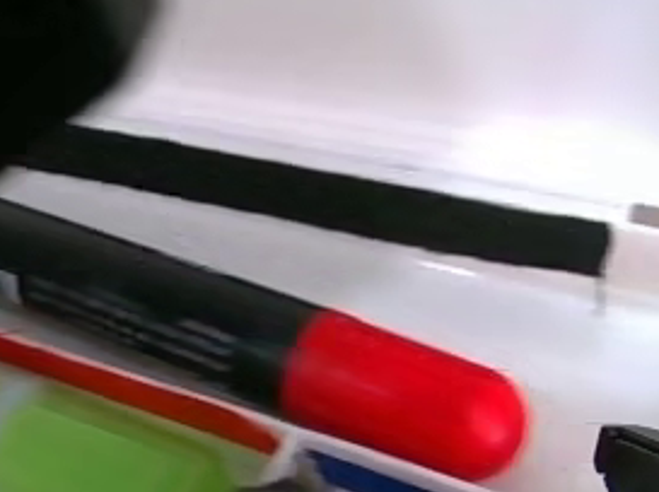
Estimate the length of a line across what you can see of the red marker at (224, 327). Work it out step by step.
True size ≈ 1.7 cm
Edges: (204, 381), (242, 281)
Size in the image = √((242 - 204)² + (381 - 281)²) = 107 px
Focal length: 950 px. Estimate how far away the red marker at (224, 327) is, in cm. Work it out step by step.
Distance = focal length × true size / size in the image = 950 × 1.7 / 107 = 15.1 cm
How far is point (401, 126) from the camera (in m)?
0.158
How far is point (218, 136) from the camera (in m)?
0.173
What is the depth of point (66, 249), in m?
0.169
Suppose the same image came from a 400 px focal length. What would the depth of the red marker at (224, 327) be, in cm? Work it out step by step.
Distance = focal length × true size / size in the image = 400 × 1.7 / 107 = 6.4 cm
